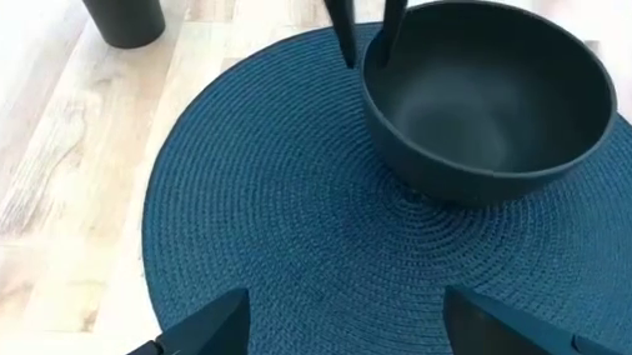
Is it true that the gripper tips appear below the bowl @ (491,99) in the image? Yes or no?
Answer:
Yes.
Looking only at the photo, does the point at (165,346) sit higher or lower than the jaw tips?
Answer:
Lower.
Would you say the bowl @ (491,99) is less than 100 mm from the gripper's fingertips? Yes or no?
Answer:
No.
